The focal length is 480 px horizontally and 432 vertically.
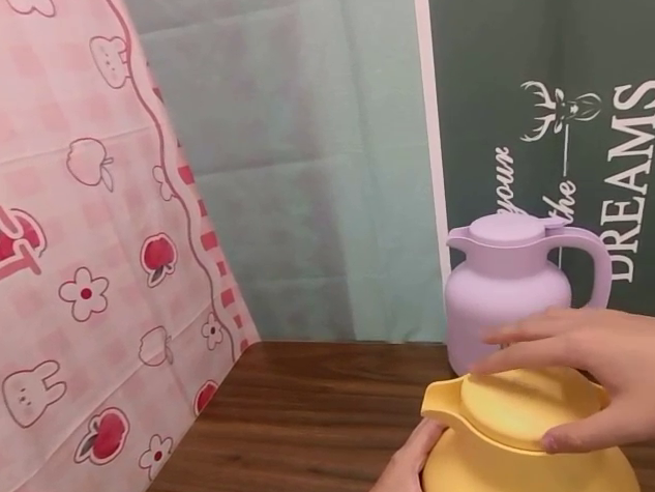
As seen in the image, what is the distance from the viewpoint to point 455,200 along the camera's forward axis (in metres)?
0.663

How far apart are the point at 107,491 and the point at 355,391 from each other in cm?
33.9

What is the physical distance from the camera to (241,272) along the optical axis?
30.95 inches

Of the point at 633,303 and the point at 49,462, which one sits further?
the point at 633,303

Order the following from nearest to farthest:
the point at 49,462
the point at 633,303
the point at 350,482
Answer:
the point at 49,462
the point at 350,482
the point at 633,303

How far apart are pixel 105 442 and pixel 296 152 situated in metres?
0.455

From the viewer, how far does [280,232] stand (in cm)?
72.4

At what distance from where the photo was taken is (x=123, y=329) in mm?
587

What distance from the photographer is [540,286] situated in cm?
56.0

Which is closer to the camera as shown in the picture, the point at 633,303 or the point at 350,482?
the point at 350,482

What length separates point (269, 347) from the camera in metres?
0.836

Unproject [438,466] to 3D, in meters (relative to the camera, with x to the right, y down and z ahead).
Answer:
(0.084, 0.185, 0.345)

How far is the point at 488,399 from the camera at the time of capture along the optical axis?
0.309 metres

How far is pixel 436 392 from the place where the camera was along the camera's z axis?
0.340m

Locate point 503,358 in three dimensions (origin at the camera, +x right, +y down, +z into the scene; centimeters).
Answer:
(11.2, 7.9, 29.3)

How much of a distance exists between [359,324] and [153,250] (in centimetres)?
35.1

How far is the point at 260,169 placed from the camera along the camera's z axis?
67.5 centimetres

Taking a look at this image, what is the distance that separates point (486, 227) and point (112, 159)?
0.450 m

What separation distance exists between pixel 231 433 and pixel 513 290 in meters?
0.431

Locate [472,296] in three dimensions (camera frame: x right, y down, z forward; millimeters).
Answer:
(181, 69, 583)

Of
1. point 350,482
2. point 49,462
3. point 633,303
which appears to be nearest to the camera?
point 49,462

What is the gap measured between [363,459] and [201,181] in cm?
47.0
